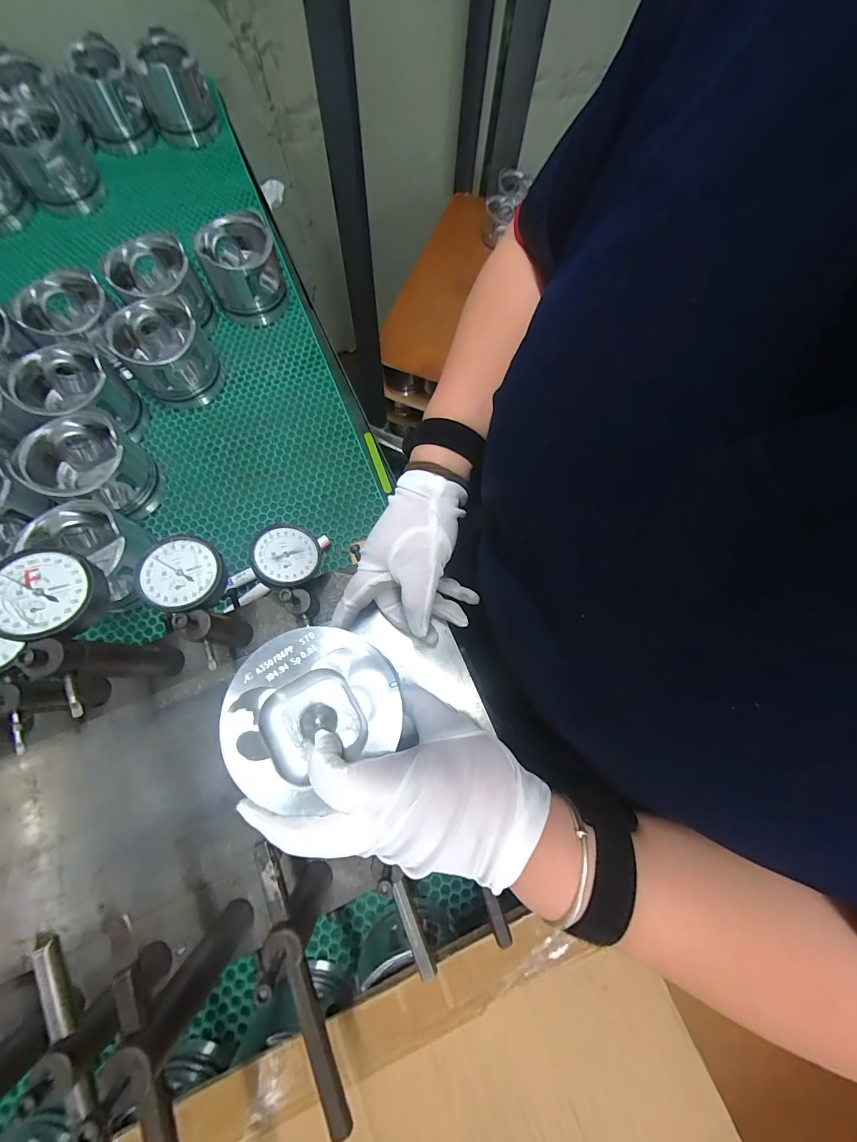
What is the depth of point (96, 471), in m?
0.402
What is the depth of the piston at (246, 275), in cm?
55.8
